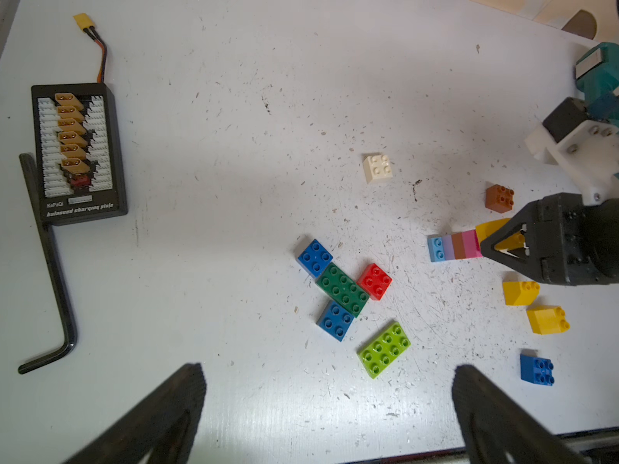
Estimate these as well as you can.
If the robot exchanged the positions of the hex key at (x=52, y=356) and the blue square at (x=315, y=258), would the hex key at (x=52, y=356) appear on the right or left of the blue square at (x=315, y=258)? Right
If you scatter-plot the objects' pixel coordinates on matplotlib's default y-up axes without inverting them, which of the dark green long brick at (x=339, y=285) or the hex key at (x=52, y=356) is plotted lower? The dark green long brick
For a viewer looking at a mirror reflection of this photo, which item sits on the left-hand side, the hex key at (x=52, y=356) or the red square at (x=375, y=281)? The red square
